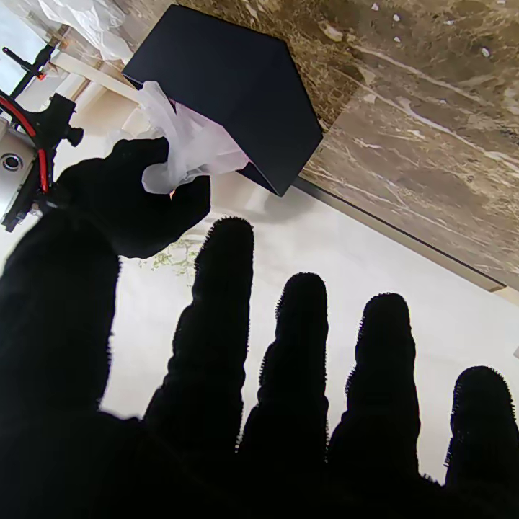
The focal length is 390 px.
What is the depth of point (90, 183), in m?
0.316
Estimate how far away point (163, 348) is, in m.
0.708
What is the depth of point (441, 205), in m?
0.367
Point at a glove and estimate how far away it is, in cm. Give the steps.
Location: (140, 218)
Edges: (96, 158), (181, 234)
Size in pixels = sqrt((181 - 96)**2 + (234 - 158)**2) = 114 px
True size ~ 9.4 cm
Distance = focal length * true size / size in pixels = 390 * 9.4 / 114 = 32.2 cm
